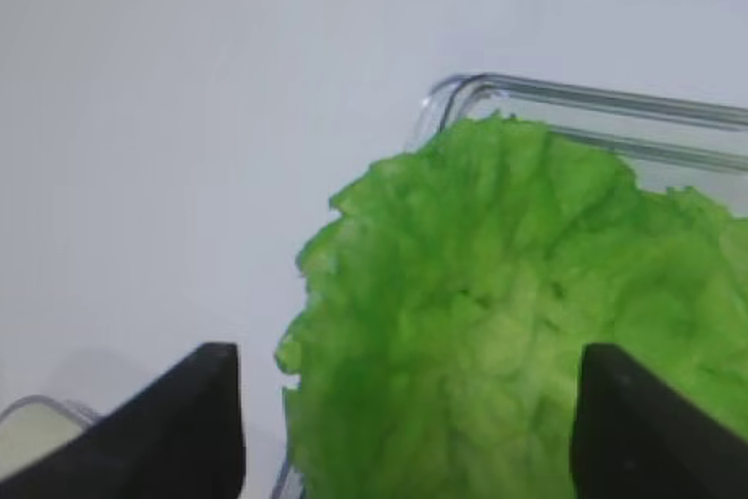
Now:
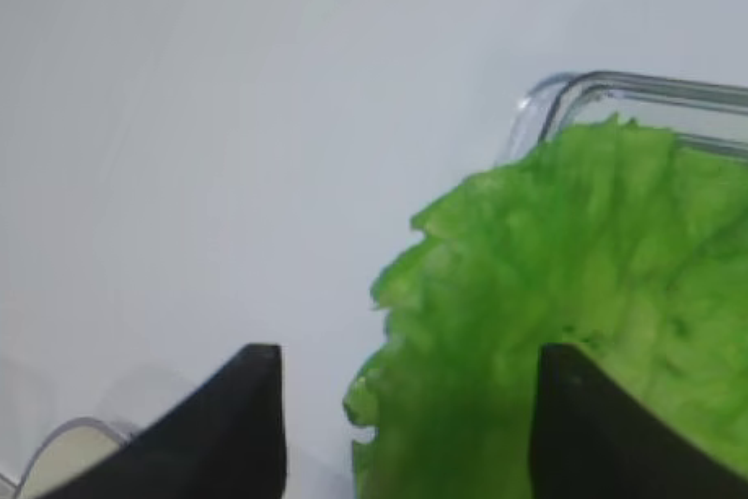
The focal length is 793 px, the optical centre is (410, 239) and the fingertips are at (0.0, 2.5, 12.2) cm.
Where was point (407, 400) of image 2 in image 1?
[326, 347]
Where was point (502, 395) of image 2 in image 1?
[405, 345]
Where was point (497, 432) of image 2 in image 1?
[402, 374]
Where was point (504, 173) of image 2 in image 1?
[405, 160]
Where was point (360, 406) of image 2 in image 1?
[288, 357]
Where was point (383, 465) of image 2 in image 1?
[308, 404]
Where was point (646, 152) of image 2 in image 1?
[525, 142]
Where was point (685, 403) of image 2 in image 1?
[560, 354]
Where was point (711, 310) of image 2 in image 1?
[581, 274]
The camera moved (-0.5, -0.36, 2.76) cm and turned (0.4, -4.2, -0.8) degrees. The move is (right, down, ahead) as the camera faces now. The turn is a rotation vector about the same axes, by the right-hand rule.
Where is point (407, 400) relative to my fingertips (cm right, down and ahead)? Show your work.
Same point in image 1: (326, 347)
Lens distortion: small
With the camera's turn undone = (326, 347) rotated by (-0.4, 4.2, 0.8) degrees = (383, 351)
Shift in y = 351 - 400 = -49 px
Pixels from centre = 351 - 239 = 112 px
Depth = (focal length * move down - pixels from centre * move ahead) / shift = (793 * (-0.36) - 112 * 2.76) / (-49) = (-285.48 - 309.12) / (-49) = -594.6 / (-49) = 12.1 cm
Right of the camera = (x - centre x) * depth / focal length = (407 - 410) * 12.1 / 793 = 0.0 cm
Down from the camera = (y - centre y) * depth / focal length = (400 - 239) * 12.1 / 793 = 2.5 cm
From the fingertips = (right, down, depth) - fingertips = (0.0, 2.5, 12.1) - (0.0, 2.5, 12.2) = (0.0, 0.0, -0.1) cm
Would the fingertips close on that exact spot? yes
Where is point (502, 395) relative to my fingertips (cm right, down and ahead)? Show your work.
Same point in image 1: (405, 345)
Lens distortion: small
With the camera's turn undone = (405, 345) rotated by (-0.4, 4.2, 0.8) degrees = (462, 351)
Shift in y = 351 - 395 = -44 px
Pixels from centre = 351 - 239 = 112 px
Depth = (focal length * move down - pixels from centre * move ahead) / shift = (793 * (-0.36) - 112 * 2.76) / (-44) = (-285.48 - 309.12) / (-44) = -594.6 / (-44) = 13.5 cm
Right of the camera = (x - centre x) * depth / focal length = (502 - 410) * 13.5 / 793 = 1.6 cm
Down from the camera = (y - centre y) * depth / focal length = (395 - 239) * 13.5 / 793 = 2.7 cm
From the fingertips = (right, down, depth) - fingertips = (1.6, 2.7, 13.5) - (0.0, 2.5, 12.2) = (1.6, 0.2, 1.3) cm
Would the fingertips close on that exact spot? maybe
